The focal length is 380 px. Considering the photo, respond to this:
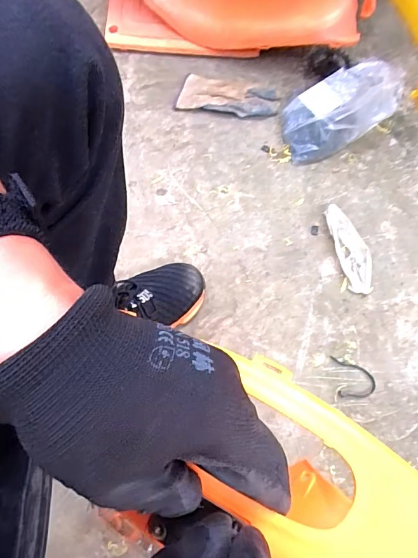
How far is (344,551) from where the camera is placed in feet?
0.579

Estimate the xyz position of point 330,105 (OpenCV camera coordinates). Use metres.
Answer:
(0.234, -0.334, 0.738)

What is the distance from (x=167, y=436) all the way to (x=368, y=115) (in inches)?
27.19

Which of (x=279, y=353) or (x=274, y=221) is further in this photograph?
(x=274, y=221)

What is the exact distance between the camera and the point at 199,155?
2.428ft

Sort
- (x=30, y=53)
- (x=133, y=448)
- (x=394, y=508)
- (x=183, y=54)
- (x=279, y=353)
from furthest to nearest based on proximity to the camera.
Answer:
(x=183, y=54) > (x=279, y=353) > (x=30, y=53) > (x=394, y=508) > (x=133, y=448)

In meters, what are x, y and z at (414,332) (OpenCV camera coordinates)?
(0.331, 0.085, 0.618)

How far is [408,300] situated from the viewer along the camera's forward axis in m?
0.639

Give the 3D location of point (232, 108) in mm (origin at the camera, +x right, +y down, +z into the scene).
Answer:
(47, -338, 765)

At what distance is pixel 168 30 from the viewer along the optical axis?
81.3 cm

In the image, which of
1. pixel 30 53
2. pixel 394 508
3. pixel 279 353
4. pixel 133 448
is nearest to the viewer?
pixel 133 448

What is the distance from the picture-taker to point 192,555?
0.171m

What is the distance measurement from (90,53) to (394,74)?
650 millimetres

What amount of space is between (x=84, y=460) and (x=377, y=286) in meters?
0.607

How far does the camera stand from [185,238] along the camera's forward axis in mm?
677

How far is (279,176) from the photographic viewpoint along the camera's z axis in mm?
724

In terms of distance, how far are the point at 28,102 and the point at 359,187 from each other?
0.641 m

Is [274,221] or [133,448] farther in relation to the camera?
[274,221]

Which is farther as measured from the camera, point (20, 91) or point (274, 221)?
point (274, 221)

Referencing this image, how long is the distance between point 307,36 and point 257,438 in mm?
777

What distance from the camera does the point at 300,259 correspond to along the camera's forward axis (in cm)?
66.4

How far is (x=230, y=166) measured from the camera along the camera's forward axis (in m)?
0.737

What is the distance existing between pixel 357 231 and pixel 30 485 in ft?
2.100
